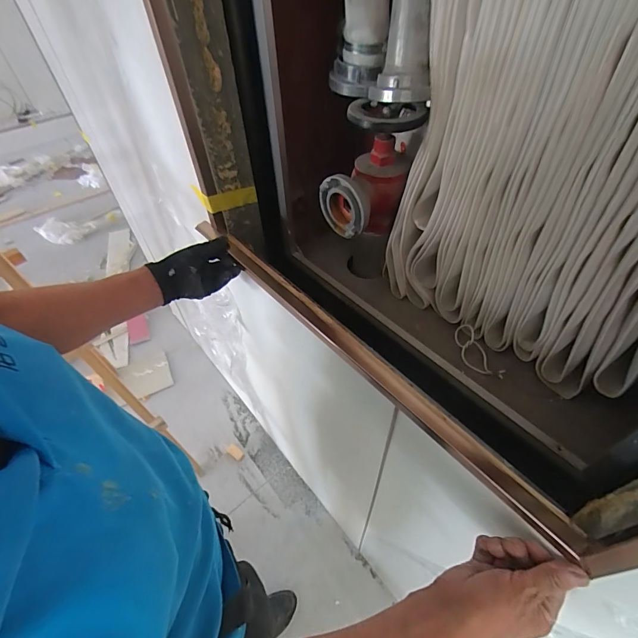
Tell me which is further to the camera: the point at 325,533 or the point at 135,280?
the point at 325,533

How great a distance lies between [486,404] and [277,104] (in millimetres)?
571

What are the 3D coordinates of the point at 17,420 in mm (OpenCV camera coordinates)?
(-148, 50, 175)

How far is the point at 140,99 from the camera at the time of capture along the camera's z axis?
0.581 metres

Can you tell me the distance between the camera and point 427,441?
417 mm

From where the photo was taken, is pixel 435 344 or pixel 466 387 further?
pixel 435 344

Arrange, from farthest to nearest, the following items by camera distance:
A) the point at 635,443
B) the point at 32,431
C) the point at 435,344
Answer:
the point at 435,344 > the point at 635,443 > the point at 32,431

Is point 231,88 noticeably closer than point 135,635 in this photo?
No

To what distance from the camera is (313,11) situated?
21.90 inches

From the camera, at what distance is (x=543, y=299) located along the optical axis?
498 mm

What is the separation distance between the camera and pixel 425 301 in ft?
2.124

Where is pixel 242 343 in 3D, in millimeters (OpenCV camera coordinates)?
(-201, 63, 931)

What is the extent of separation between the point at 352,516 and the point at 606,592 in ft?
2.782

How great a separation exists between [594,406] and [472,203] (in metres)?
0.331

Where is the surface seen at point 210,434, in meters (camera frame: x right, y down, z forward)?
(-0.444, 0.474, 1.452)

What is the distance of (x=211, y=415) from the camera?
1517 mm

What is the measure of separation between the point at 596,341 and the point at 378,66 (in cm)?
51.6

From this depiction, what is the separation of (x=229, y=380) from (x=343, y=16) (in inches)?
55.43

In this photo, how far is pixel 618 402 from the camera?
0.472 m

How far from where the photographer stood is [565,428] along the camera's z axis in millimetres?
487

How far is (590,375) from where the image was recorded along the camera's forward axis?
48.8 centimetres

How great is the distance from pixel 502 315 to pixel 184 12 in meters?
0.596

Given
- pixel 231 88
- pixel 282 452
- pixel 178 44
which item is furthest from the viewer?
pixel 282 452
